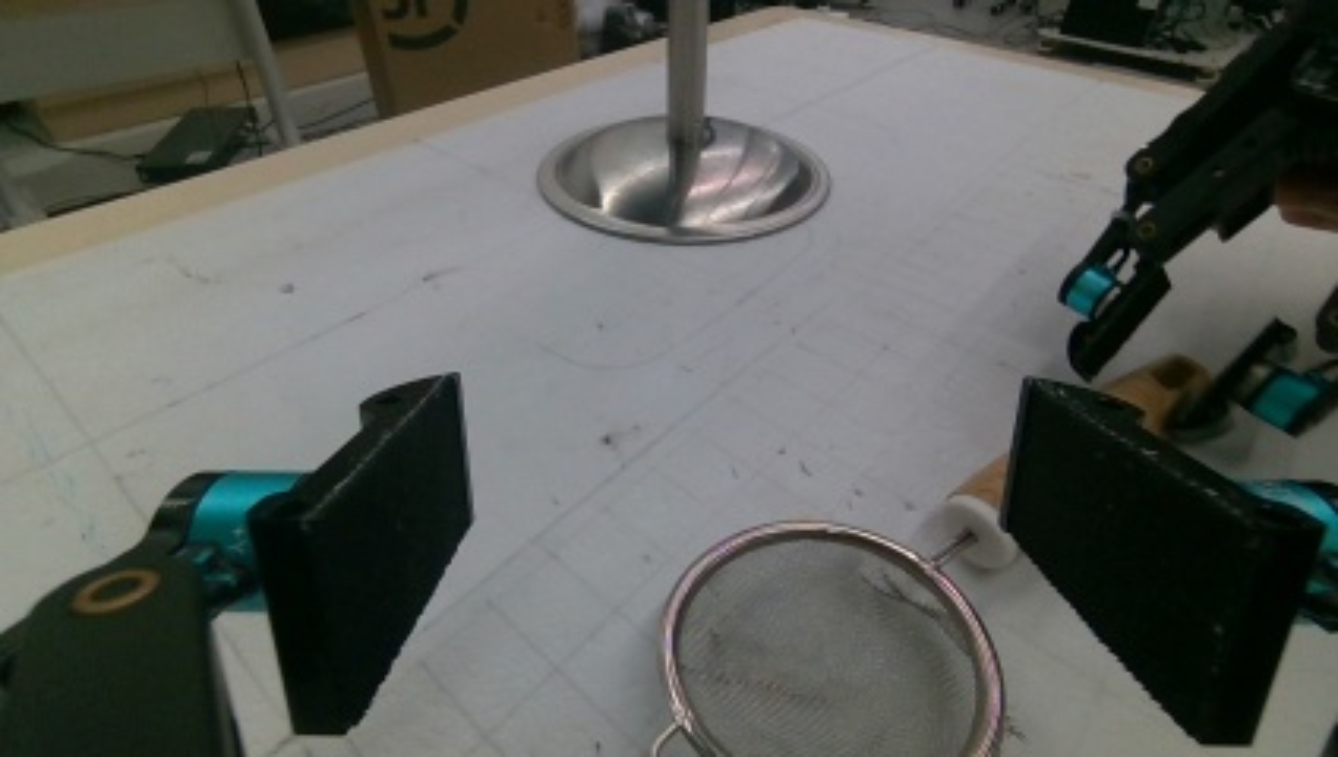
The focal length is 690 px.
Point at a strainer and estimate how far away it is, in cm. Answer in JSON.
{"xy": [828, 660], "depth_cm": 16.0}
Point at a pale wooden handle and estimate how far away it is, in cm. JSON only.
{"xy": [1172, 380], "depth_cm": 21.6}
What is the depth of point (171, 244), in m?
0.29
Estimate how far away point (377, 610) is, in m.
0.08
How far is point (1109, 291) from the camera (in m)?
0.22
